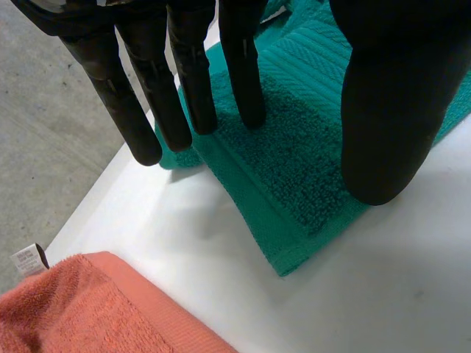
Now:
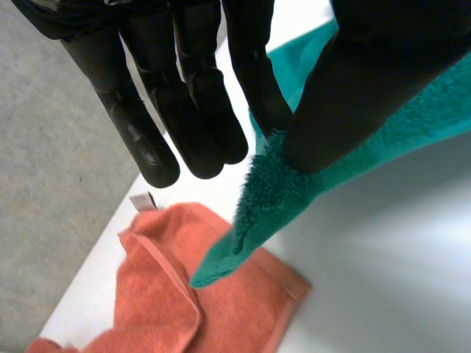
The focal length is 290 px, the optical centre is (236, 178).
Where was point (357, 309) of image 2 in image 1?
out of view
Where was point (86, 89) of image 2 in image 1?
out of view
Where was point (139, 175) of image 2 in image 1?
[59, 233]
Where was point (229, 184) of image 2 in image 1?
[154, 216]
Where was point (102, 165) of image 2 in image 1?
[3, 222]
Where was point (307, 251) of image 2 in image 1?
[286, 314]
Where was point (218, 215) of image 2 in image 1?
[133, 266]
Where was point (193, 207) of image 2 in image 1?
[95, 259]
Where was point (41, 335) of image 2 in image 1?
out of view
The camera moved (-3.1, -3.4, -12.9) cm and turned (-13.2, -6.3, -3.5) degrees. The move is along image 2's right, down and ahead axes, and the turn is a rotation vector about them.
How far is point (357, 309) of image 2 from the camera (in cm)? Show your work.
Match in image 1: out of view, so can't triangulate
Depth ≈ 18.8 cm
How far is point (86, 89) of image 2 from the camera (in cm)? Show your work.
Match in image 1: out of view, so can't triangulate
Depth ≈ 60.3 cm
